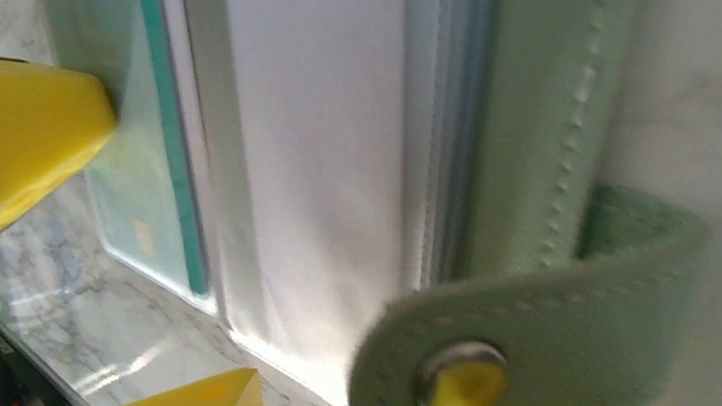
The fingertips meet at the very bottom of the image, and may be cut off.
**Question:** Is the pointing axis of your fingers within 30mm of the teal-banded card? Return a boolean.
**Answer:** false

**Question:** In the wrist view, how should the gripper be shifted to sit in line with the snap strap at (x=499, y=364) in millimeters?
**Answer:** right by 18mm; up by 33mm

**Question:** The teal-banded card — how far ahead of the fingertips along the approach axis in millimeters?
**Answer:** about 46mm

